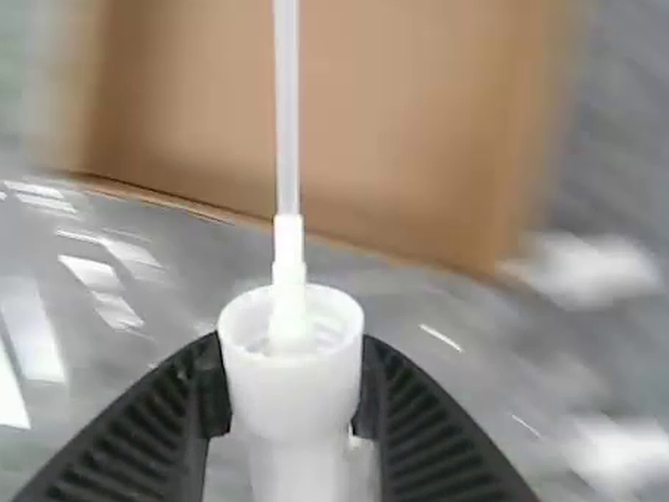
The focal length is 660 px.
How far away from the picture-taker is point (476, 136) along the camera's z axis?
0.884 feet

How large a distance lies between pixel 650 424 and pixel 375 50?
0.20 meters

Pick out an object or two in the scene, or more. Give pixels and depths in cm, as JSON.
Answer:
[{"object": "cardboard box", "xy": [409, 89], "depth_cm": 26.5}]

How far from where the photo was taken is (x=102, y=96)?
24.5 cm

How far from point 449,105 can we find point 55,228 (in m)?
0.16

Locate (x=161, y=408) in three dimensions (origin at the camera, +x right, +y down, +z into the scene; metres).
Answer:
(-0.028, 0.025, 0.106)

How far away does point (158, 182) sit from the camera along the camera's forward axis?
253 millimetres

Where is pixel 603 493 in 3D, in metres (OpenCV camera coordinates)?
(0.117, 0.106, 0.295)

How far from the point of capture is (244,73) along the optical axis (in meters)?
0.26

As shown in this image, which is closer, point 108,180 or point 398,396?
point 398,396

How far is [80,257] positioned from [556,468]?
8.54 inches

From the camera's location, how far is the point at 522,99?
272 mm

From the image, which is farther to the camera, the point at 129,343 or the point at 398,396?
the point at 129,343

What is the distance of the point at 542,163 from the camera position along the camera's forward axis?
0.28 meters

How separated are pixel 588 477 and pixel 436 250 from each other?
123mm

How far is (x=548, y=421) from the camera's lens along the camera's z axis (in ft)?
0.95

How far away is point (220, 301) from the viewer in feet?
0.86

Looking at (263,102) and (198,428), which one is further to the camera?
(263,102)
